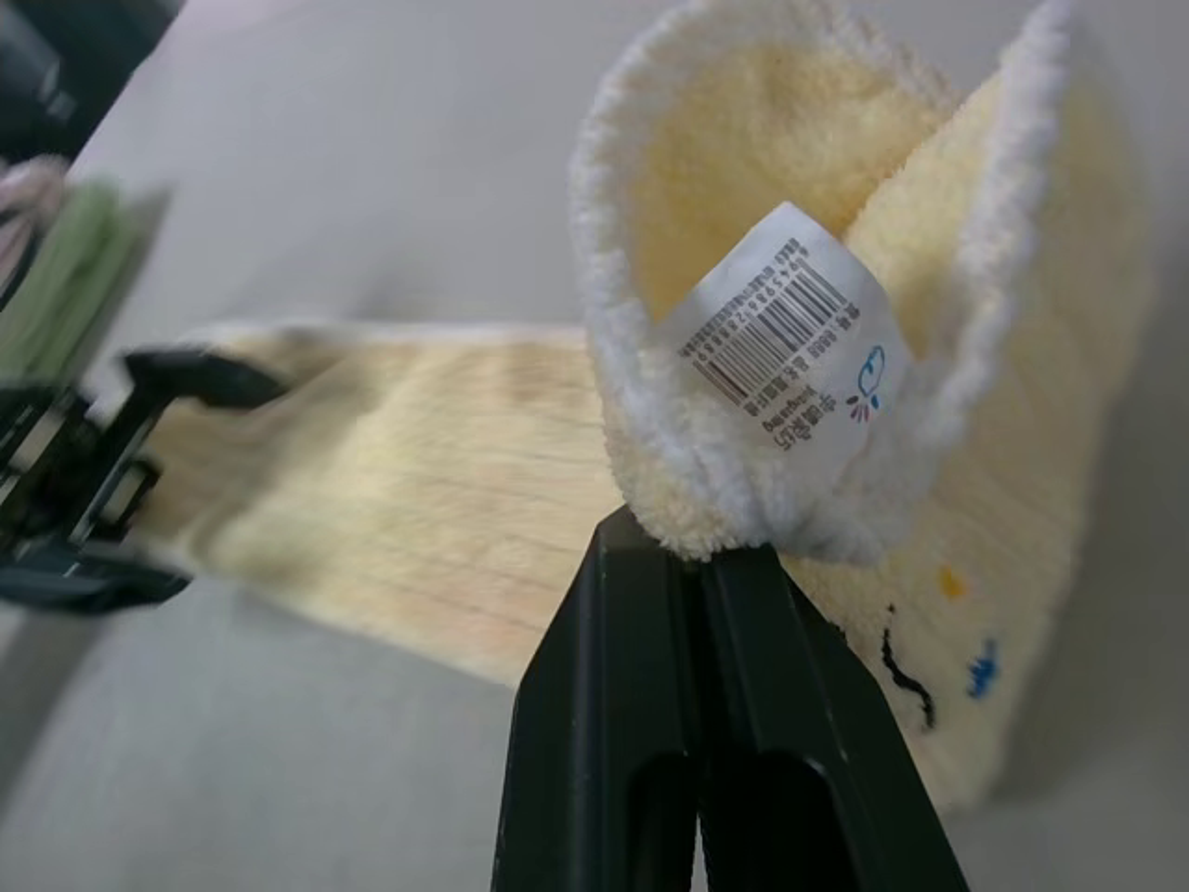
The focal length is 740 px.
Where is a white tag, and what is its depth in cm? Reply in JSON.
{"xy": [781, 316], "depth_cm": 8.8}
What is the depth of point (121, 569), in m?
0.229
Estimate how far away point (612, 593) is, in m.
0.066
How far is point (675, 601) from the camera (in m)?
0.067
